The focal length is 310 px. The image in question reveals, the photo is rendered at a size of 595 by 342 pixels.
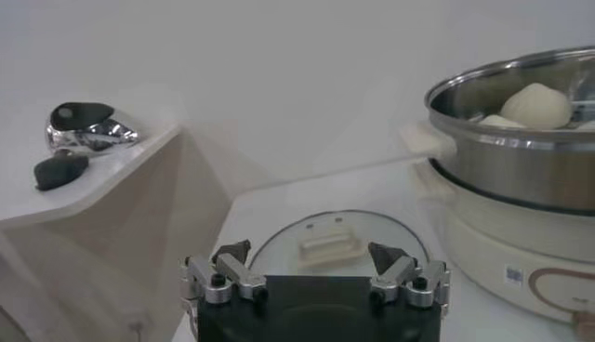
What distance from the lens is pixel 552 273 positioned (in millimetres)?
291

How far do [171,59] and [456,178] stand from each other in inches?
23.16

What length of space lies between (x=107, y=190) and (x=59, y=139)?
281 mm

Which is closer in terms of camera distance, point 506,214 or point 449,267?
point 506,214

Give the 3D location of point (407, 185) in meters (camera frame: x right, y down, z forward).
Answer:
(0.220, 0.027, 0.619)

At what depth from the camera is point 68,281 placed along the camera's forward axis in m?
0.974

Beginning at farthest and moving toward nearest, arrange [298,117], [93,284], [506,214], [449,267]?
[93,284] > [298,117] > [449,267] > [506,214]

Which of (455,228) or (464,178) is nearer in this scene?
(464,178)

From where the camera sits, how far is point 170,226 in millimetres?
847

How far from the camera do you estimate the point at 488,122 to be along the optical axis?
0.341 m

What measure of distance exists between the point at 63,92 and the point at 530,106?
0.879 m

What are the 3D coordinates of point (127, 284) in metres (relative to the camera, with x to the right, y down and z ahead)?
(-0.544, 0.358, 0.965)

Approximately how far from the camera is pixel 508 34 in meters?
0.573

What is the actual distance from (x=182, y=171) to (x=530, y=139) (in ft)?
2.319

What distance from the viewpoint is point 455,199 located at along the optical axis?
1.144 feet

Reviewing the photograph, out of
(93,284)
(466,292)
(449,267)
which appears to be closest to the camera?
(466,292)

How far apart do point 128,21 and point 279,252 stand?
0.539 m

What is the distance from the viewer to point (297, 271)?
47.3 centimetres

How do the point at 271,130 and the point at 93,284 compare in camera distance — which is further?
the point at 93,284

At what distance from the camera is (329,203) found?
63.4 centimetres

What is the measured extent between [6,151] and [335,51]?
841mm

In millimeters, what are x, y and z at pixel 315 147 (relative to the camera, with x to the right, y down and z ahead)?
(39, -58, 716)

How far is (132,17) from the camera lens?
1.964ft
